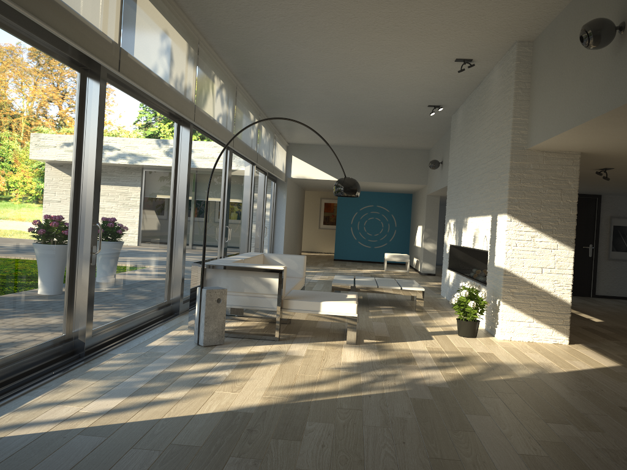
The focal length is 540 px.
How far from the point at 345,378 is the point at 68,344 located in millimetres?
2001

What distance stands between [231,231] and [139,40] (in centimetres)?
420

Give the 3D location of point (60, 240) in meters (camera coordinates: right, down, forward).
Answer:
(-1.77, 0.09, 3.81)

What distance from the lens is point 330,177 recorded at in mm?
13389

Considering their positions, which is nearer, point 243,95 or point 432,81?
point 432,81

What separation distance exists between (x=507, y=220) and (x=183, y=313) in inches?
140

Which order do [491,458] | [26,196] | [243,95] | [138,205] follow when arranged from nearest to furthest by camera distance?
1. [491,458]
2. [26,196]
3. [138,205]
4. [243,95]

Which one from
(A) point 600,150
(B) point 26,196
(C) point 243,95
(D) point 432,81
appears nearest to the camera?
(B) point 26,196

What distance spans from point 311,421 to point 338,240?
1392 centimetres

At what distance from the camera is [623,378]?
13.9ft

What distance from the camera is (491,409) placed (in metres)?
3.31

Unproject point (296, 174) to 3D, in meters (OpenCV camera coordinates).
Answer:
(-0.43, -1.32, 13.45)

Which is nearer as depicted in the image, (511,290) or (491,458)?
(491,458)

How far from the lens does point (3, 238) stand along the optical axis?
10.5ft

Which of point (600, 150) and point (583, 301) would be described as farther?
point (583, 301)

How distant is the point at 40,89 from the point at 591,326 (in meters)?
6.52

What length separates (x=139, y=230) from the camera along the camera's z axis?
4954mm

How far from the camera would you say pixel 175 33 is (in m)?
5.13

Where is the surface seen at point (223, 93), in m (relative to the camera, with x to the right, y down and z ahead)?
(-1.16, -1.75, 7.05)

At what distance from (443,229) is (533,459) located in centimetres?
1540

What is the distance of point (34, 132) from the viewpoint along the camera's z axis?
3.43m

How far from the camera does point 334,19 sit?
524 centimetres

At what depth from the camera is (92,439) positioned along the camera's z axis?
2518mm
